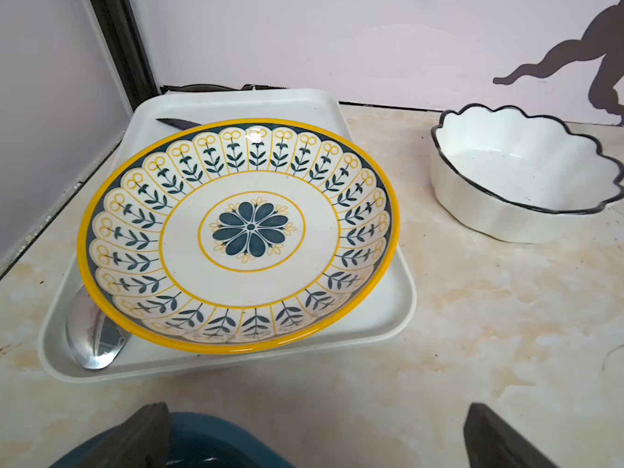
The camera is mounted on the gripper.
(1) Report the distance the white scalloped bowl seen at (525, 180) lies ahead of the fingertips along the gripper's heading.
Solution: about 21.5 centimeters
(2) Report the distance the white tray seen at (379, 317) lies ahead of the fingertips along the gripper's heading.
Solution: about 8.8 centimeters
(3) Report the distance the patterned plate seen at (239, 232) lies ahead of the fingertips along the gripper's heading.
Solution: about 14.4 centimeters
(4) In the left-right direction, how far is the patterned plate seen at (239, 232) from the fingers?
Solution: left by 4.9 centimeters
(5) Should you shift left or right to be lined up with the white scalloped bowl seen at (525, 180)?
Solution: right
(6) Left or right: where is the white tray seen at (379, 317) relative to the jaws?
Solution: right
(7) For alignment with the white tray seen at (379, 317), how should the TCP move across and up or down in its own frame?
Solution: right by 4.3 centimeters; down by 3.0 centimeters
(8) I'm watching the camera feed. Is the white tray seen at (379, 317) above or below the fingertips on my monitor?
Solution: above
